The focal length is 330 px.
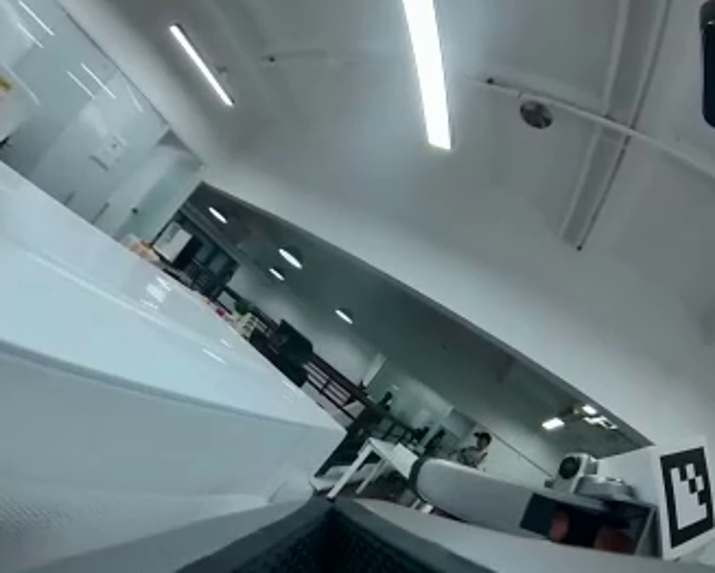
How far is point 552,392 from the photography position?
413.6 centimetres

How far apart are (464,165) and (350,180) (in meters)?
1.34

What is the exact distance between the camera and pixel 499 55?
7.582ft

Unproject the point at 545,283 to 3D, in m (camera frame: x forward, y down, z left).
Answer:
(2.970, -0.070, -1.787)

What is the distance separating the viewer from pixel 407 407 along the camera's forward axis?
4.43 m

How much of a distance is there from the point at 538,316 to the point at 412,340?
6.190ft

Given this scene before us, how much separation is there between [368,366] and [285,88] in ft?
13.19

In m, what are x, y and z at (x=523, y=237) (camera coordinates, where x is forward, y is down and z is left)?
(3.169, -0.519, -1.649)

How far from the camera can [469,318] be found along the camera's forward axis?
3.06m

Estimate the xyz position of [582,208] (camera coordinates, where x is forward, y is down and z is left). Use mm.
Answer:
(2619, -719, -1945)

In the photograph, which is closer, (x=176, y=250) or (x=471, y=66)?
(x=471, y=66)

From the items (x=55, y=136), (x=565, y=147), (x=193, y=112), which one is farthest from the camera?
(x=193, y=112)

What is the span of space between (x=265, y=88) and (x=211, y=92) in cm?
91.8

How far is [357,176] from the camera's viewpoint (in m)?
4.01

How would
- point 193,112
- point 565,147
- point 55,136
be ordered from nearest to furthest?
point 565,147 → point 55,136 → point 193,112

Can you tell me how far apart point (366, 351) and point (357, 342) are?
0.18 metres

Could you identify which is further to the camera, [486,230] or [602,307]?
[486,230]

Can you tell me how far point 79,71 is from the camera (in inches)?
119.76

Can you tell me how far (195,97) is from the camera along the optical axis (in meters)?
4.49

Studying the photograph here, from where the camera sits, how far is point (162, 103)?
163.16 inches

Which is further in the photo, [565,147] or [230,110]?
[230,110]

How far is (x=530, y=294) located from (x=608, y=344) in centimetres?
86.2

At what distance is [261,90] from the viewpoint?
4.71m
